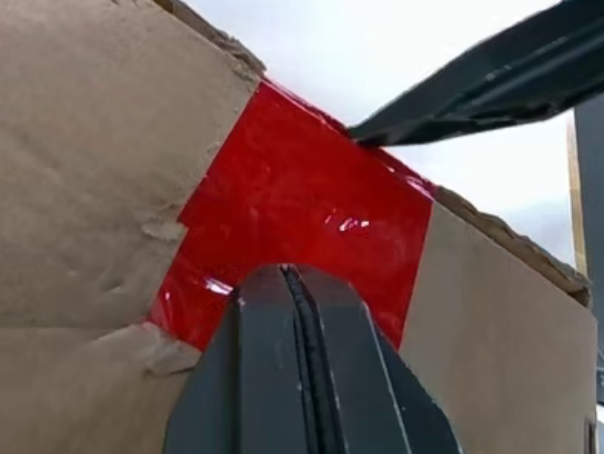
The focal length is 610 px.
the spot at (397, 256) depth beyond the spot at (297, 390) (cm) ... 6.2
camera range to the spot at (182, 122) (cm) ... 10.8
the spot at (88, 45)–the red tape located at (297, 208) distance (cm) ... 4.8
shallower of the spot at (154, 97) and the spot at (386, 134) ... spot at (154, 97)
